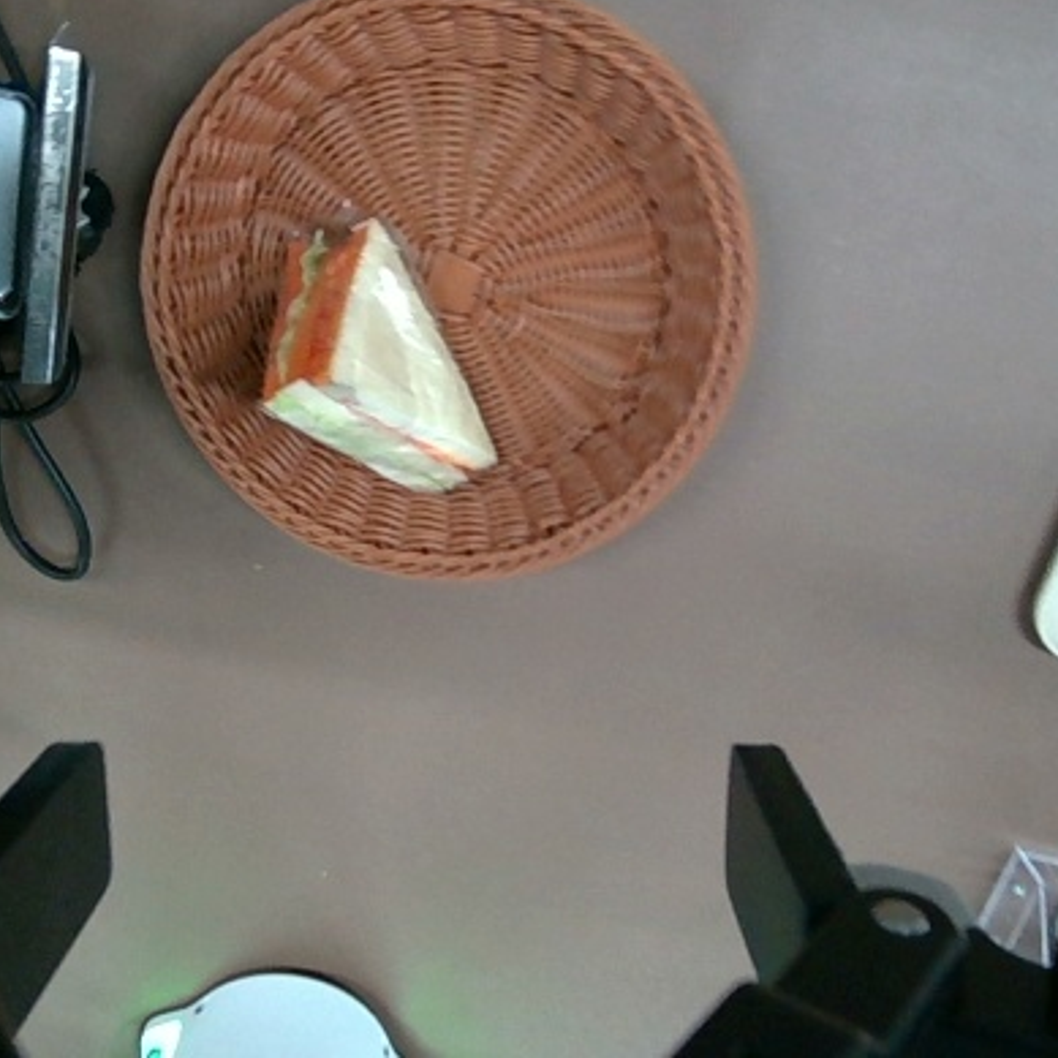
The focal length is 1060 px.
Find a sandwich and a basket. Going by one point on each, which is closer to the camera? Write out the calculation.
Sandwich: at (368, 357), depth ~ 46.1 cm
Basket: at (577, 110), depth ~ 51.7 cm
Comparison: 46.1 < 51.7
Answer: sandwich
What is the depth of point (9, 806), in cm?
12.6
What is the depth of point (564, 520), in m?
0.545
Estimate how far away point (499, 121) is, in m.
0.516
